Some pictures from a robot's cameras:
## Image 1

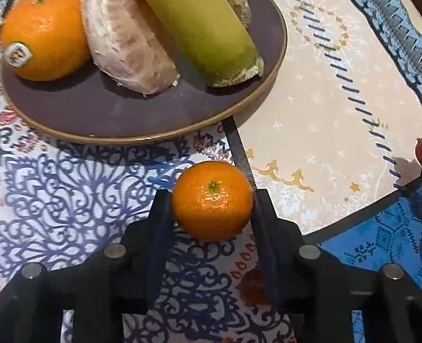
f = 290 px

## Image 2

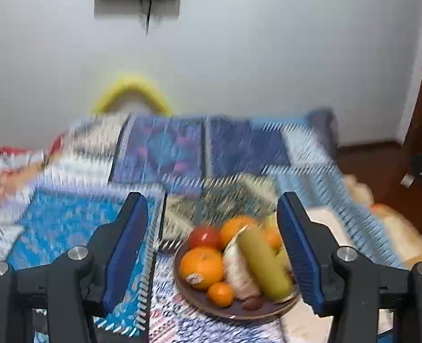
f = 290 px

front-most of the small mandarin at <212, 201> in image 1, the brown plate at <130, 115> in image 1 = small mandarin
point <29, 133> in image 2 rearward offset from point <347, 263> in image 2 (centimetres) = 123
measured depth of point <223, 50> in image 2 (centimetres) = 133
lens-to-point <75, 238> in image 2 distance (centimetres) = 38
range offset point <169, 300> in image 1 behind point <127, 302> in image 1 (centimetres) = 5
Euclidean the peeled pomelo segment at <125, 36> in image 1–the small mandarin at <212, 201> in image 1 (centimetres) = 9
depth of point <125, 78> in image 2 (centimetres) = 129
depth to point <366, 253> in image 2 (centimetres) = 42
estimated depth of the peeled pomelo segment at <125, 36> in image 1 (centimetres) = 12
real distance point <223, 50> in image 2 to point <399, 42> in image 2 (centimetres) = 132
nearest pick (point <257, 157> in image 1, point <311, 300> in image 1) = point <311, 300> in image 1
